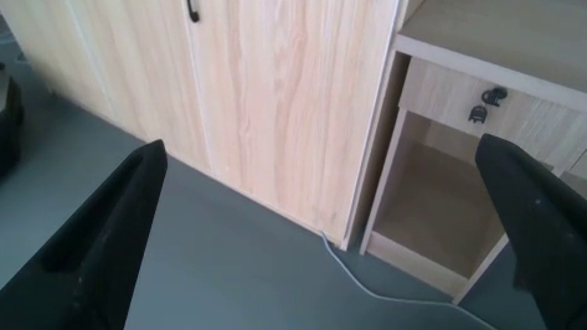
Question: From the camera, how far is the surface at x=4, y=206 (mm)? Tell me briefly.
Answer: Approximately 1036 mm.

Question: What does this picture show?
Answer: It shows light wood furniture standing on a grey floor, with two dark gripper fingers reaching in from the sides.

Question: camera to the grey floor @ x=256, y=262 longer than camera to the wooden cabinet @ x=294, y=62? True or false?
Answer: true

Question: Is the distance from the camera to the surface at x=325, y=184 smaller than the distance from the camera to the surface at x=526, y=73? True or false?
Answer: false

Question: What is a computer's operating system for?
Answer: It manages the computer's hardware and lets other programs run on it.

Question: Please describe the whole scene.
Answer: The view is tilted and looks down at a room with a plain grey floor. A tall light wood cabinet takes up much of the top, and a lower wooden unit with a drawer and an open space below stands on the right. Black gripper fingers come in at the left and right edges, and a thin cable trails across the floor.

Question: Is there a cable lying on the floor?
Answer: Yes, a thin pale cable runs along the floor.

